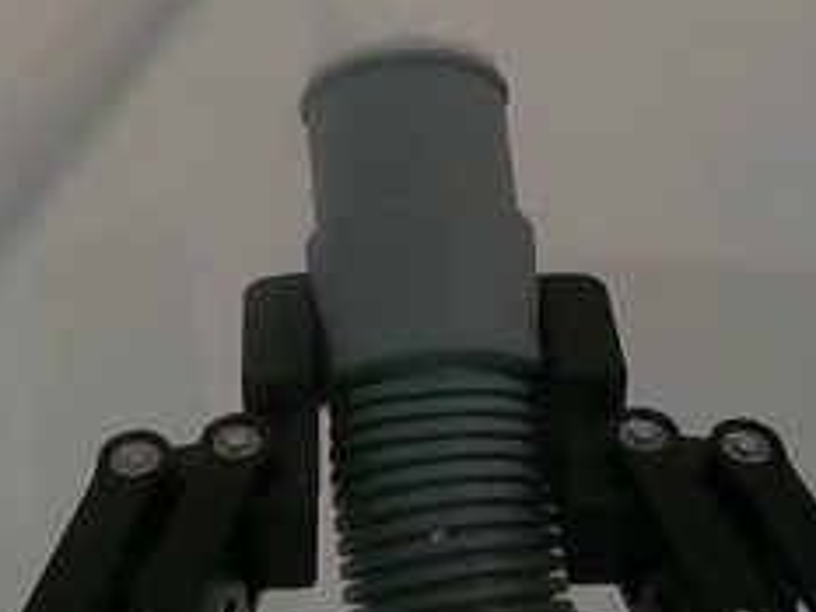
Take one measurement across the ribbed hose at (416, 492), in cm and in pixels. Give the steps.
True size ≈ 2.3 cm
Edge pixels: (339, 497), (549, 486)
Apparent size = sqrt((549 - 339)^2 + (497 - 486)^2) = 210 px
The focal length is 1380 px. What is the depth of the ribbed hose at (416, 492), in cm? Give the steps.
Depth = focal length * true size / apparent size = 1380 * 2.3 / 210 = 15.1 cm
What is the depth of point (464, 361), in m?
0.151
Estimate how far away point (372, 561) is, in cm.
14.8
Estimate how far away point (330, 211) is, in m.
0.164
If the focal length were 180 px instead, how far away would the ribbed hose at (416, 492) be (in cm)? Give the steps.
Depth = focal length * true size / apparent size = 180 * 2.3 / 210 = 2.0 cm
